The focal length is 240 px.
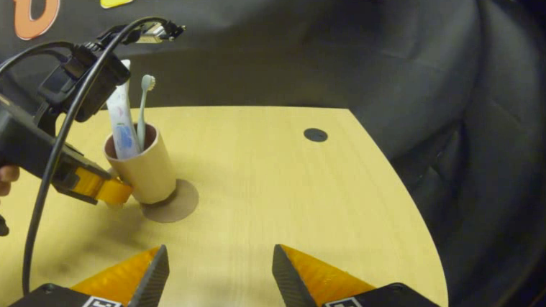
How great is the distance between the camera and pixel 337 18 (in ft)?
1.390

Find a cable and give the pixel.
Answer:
(60,143)

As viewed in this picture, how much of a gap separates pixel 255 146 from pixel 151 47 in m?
0.358

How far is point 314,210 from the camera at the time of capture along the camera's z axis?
342 millimetres

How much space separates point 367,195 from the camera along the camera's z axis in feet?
1.227

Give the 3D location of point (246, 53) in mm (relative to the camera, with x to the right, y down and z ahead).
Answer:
(-50, -256, 476)

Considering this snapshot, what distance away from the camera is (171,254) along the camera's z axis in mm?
254

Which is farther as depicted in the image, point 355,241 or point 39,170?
point 355,241

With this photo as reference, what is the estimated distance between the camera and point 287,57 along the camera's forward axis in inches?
19.41

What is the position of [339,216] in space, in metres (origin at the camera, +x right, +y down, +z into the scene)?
(0.106, 0.107, 0.336)

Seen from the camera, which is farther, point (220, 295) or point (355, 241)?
point (355, 241)

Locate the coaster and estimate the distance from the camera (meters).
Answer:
(182, 207), 0.319 meters

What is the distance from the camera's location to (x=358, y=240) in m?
0.300

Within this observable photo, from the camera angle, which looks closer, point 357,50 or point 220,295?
point 220,295

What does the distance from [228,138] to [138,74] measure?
0.304 metres

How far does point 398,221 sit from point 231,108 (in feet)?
1.549

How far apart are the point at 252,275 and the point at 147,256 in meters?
0.171

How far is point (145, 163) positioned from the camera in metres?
0.239

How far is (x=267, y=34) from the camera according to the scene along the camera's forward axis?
44.7 centimetres
